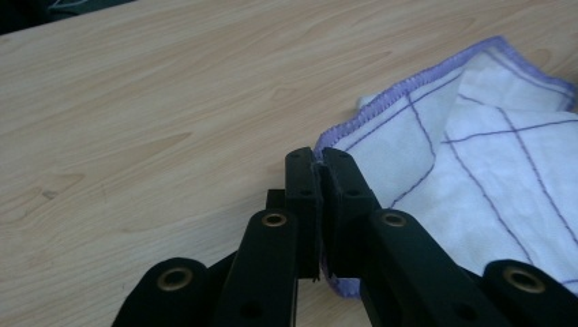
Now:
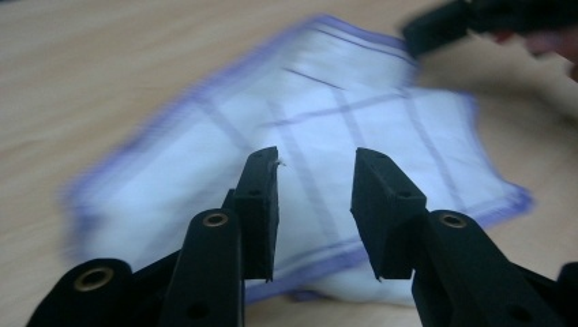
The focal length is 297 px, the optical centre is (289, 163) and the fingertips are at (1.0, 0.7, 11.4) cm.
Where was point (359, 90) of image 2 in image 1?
[522, 112]
